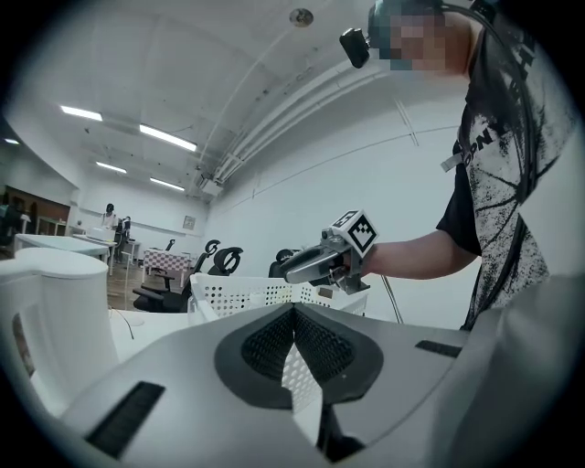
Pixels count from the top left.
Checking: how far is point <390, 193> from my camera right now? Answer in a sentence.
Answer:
The estimated depth of point <390, 193> from the camera is 37.1 in.
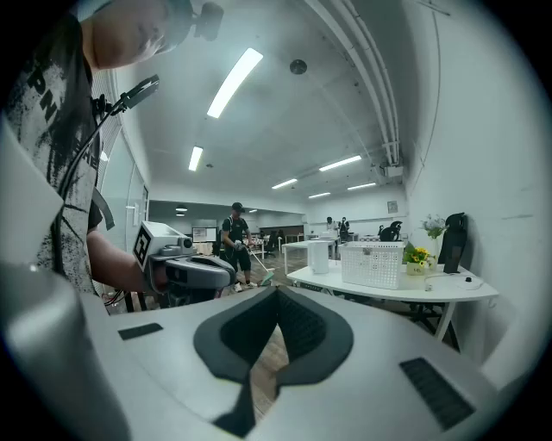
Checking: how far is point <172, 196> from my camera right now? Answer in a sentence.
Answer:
The estimated depth of point <172, 196> from the camera is 148.4 in.
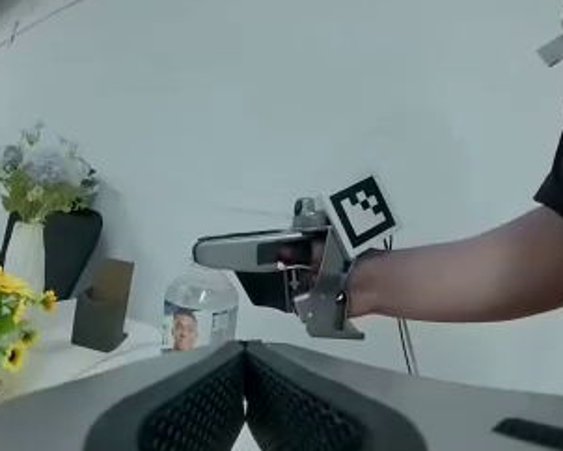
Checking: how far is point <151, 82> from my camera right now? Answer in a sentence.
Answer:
The estimated depth of point <151, 82> from the camera is 35.6 in.
